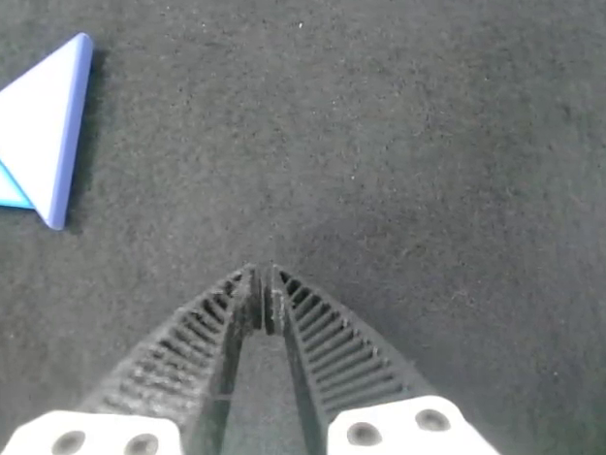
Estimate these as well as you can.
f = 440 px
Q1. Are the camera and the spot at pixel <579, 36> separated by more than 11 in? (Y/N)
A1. N

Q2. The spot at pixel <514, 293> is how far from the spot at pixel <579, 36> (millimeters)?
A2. About 103 mm.

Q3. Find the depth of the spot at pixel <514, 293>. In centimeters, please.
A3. Approximately 15.2 cm.

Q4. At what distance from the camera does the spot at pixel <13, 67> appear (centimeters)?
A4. Depth: 16.1 cm.

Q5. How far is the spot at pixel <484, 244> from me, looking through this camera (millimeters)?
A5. Around 155 mm.

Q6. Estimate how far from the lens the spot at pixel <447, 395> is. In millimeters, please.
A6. Roughly 147 mm.

